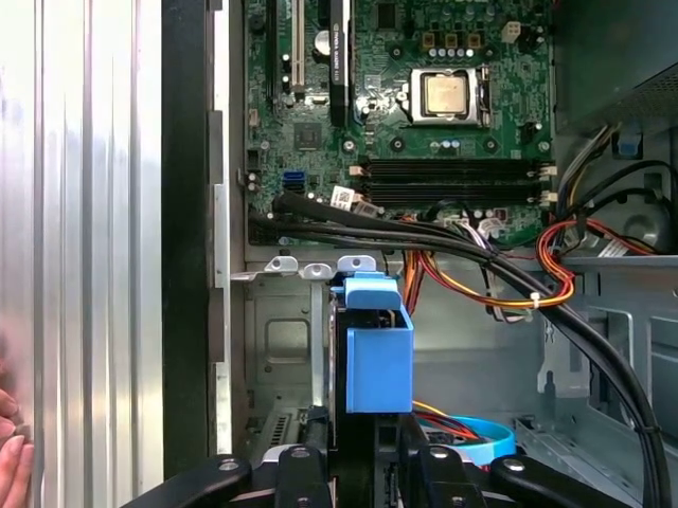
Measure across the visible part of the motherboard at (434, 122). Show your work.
True size ≈ 24.6 cm
Edge pixels: (246, 122), (550, 122)
Apparent size = 550 - 246 = 304 px
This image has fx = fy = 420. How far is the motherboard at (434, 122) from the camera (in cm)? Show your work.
Distance = focal length × true size / apparent size = 420 × 24.6 / 304 = 34.0 cm
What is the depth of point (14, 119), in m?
0.34
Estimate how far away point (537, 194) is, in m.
0.32
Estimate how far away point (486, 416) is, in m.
0.35
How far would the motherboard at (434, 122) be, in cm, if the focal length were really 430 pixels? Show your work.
Distance = focal length × true size / apparent size = 430 × 24.6 / 304 = 34.8 cm
